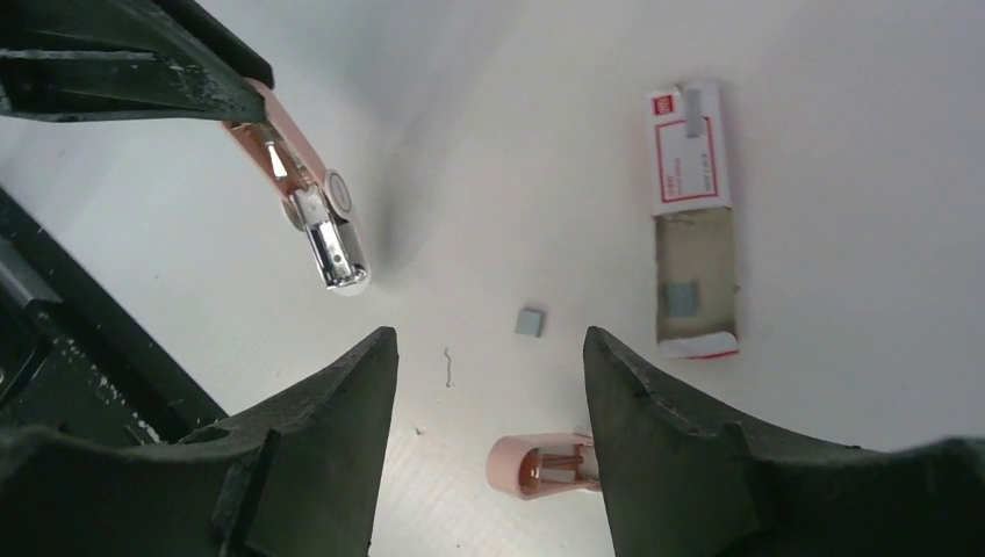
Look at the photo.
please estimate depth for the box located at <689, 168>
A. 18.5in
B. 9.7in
B. 9.7in
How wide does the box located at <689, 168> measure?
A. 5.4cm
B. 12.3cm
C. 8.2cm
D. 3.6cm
D. 3.6cm
